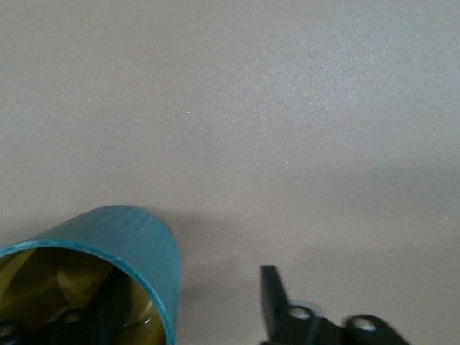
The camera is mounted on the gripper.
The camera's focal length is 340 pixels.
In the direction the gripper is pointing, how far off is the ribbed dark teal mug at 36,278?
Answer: 0.2 in more.
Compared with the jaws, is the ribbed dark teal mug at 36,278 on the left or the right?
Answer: The ribbed dark teal mug at 36,278? left.
